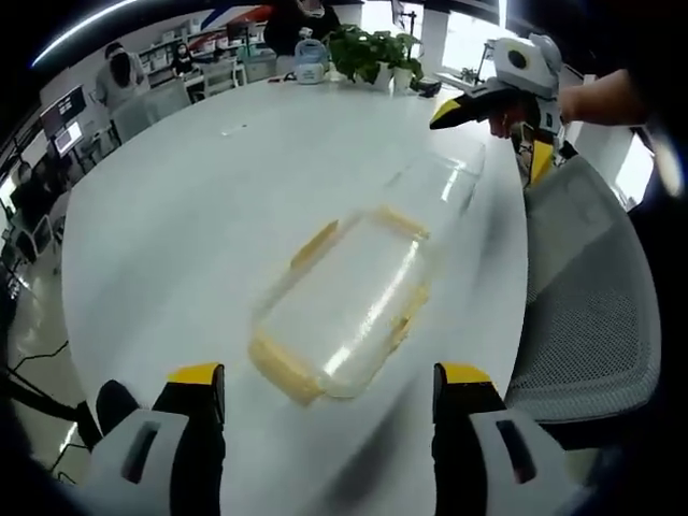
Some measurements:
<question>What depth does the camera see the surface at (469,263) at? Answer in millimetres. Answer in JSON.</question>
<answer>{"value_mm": 225}</answer>
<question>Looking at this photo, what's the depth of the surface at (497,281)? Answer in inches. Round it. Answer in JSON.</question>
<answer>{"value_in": 8}</answer>
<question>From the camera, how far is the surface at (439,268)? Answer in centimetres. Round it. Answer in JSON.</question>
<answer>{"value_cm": 22}</answer>
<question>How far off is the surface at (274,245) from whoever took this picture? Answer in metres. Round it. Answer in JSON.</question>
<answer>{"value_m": 0.23}</answer>
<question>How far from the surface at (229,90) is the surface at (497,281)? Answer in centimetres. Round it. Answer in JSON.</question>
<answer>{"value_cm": 125}</answer>
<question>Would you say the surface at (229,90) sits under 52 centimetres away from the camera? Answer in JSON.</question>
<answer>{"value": false}</answer>
